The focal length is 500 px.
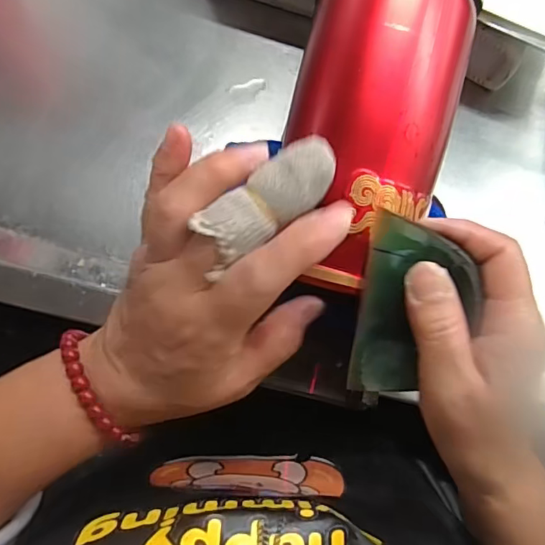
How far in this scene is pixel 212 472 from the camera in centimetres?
34.0

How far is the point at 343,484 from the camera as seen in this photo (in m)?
0.327

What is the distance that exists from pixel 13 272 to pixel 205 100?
16.8 cm

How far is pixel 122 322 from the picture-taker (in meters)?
0.254

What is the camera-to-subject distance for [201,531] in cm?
22.3

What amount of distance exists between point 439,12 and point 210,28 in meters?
0.197

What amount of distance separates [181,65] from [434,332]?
28.1cm

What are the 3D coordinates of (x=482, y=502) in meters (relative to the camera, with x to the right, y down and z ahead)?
(0.102, 0.111, 0.220)

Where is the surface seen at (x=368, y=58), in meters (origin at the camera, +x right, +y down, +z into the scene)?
(0.051, -0.105, 0.249)

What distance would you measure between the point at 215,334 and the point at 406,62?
163mm

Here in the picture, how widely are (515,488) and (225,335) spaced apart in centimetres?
15.5

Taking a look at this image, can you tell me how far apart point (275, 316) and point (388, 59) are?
5.48 inches

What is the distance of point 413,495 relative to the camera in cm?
30.0

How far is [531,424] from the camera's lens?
0.205 m

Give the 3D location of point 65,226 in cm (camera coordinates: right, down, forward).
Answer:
(-12.8, -2.8, 35.8)

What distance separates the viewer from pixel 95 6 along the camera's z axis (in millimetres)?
397

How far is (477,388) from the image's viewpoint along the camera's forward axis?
19.5 centimetres

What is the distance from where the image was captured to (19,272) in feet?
1.127
